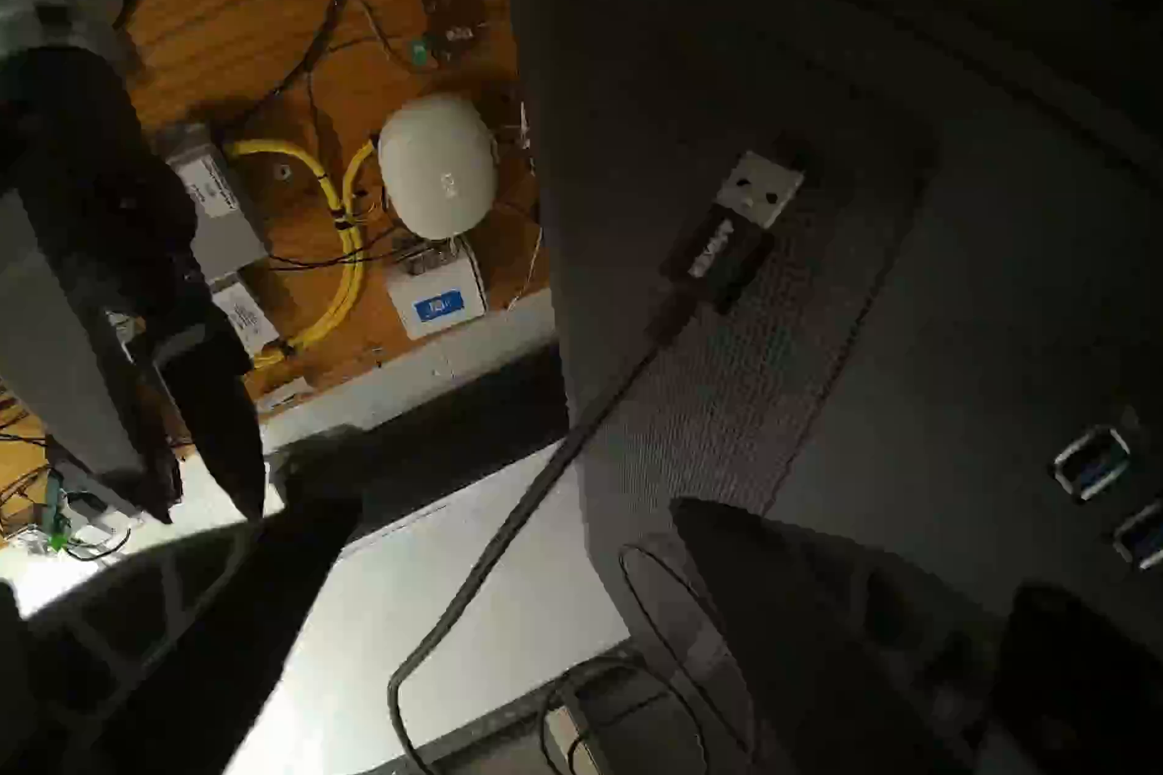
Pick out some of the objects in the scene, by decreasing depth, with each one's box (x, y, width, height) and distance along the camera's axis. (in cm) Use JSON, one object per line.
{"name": "small white box", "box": [386, 238, 101, 101], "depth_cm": 137.4}
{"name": "yellow cable", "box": [225, 140, 149, 229], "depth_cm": 133.0}
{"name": "small white box", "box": [210, 275, 69, 84], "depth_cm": 115.2}
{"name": "white rounded router", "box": [378, 94, 119, 146], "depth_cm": 102.9}

